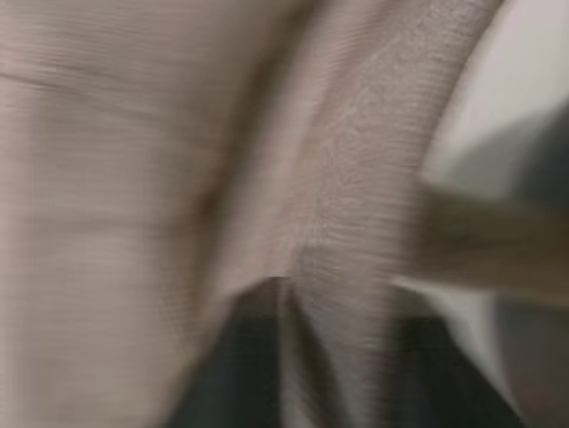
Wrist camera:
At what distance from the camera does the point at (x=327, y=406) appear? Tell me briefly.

Roughly 3.2 inches from the viewpoint.

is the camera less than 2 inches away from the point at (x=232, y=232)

No.

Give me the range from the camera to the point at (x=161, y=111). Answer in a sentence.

It's about 4.9 inches away.

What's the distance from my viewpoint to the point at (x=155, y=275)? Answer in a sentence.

It's 5.0 inches away.

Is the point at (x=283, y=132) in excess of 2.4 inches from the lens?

Yes.

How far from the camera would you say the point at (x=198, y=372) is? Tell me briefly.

Depth: 2.8 inches.

